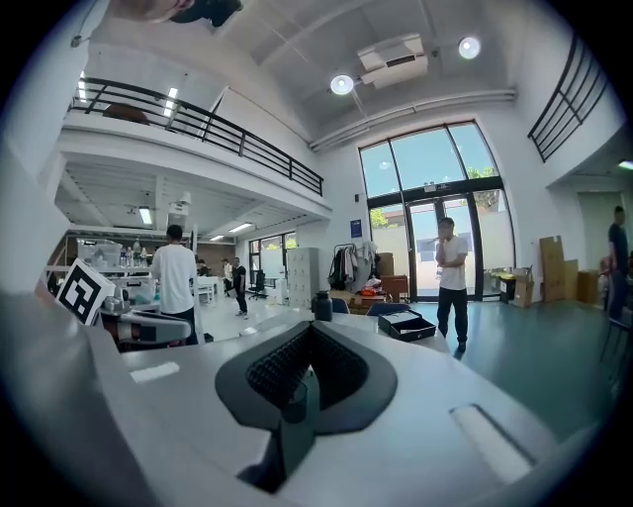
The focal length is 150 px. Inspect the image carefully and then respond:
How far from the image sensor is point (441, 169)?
2637 millimetres

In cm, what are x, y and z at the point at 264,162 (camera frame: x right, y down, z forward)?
(-101.1, -173.6, 270.0)

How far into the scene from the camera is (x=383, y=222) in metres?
3.510

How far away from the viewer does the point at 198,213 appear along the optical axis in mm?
3240

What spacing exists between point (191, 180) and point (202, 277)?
3.585 metres

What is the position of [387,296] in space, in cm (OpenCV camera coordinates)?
(127.8, 84.1, 242.2)

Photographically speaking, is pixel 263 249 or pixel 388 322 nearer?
pixel 388 322

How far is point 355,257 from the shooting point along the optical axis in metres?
3.355

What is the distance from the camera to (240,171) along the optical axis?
2037 mm

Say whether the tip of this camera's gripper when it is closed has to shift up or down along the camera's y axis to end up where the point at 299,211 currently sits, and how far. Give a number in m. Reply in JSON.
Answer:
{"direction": "up", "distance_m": 0.899}

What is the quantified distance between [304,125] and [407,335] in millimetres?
5001

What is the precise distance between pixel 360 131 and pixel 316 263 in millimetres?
3837

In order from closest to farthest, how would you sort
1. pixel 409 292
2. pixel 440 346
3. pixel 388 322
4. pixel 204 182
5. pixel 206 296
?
1. pixel 440 346
2. pixel 388 322
3. pixel 204 182
4. pixel 409 292
5. pixel 206 296

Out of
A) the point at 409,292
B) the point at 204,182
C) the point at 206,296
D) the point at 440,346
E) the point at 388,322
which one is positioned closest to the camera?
the point at 440,346

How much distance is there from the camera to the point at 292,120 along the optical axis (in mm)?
3191

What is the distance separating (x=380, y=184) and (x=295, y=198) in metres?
2.264

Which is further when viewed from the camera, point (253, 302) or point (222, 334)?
point (253, 302)

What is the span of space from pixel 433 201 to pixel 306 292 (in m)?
3.862

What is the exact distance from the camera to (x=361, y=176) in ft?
11.784

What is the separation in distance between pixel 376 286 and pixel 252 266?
4.735m

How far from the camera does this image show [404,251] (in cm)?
320.4

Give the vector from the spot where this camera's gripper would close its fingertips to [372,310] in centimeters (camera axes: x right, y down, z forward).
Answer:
(47.4, 44.6, 101.2)

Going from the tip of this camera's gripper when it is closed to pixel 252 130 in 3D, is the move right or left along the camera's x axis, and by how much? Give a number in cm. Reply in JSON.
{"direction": "left", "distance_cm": 127.7}

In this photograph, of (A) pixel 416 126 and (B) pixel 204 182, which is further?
(A) pixel 416 126

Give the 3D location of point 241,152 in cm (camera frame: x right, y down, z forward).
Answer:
(-124.9, -164.5, 216.4)

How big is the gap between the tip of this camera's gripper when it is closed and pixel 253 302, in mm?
5370

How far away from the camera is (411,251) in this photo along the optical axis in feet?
10.094
